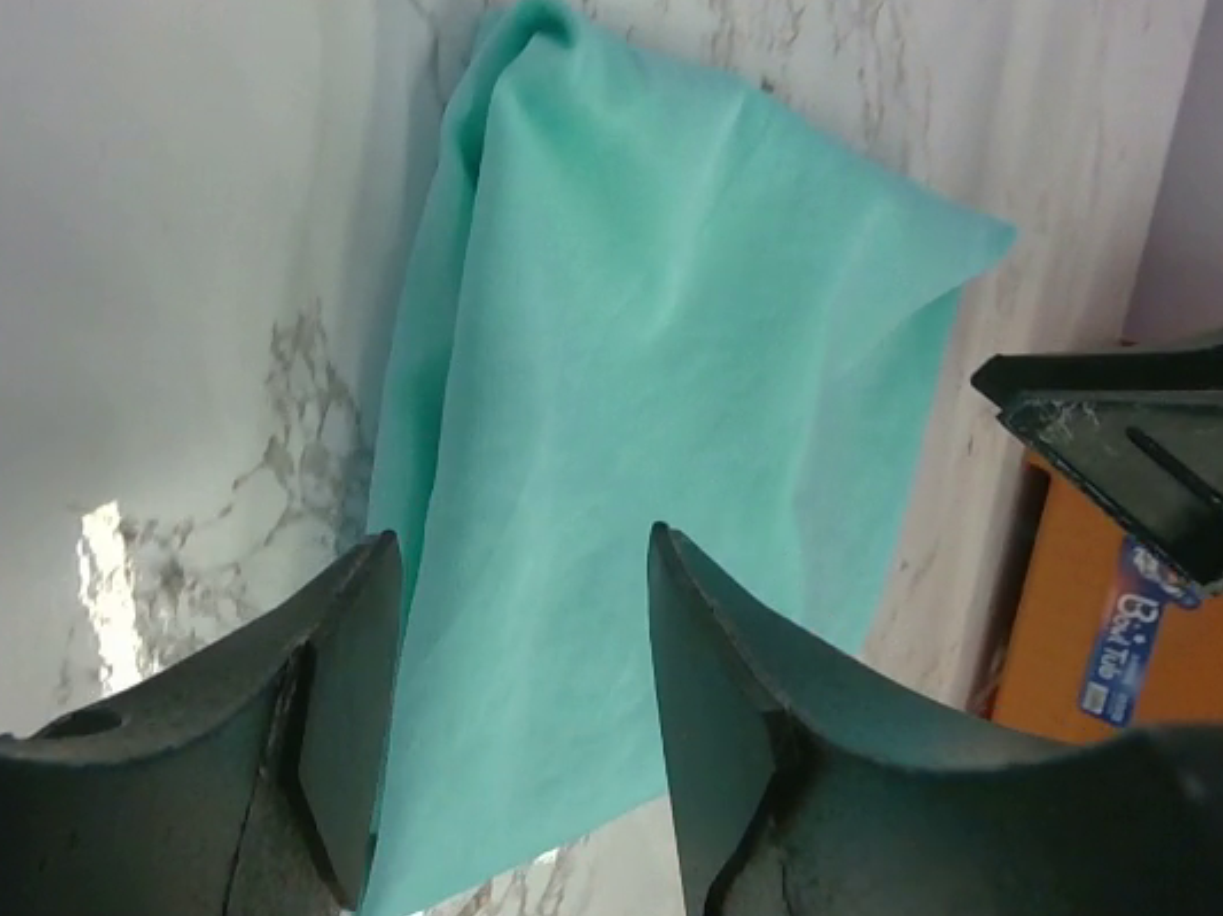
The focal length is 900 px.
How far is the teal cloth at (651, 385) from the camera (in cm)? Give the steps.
Physical size: about 18.9 cm
Opposite edges: (467, 887), (759, 92)
Size in the image = sqrt((759 - 467)^2 + (887 - 92)^2) = 847 px
Distance = focal length * physical size / size in the image = 900 * 18.9 / 847 = 20.1 cm
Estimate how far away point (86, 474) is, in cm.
15.0
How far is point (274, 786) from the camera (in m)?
0.077
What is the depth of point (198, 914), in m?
0.063
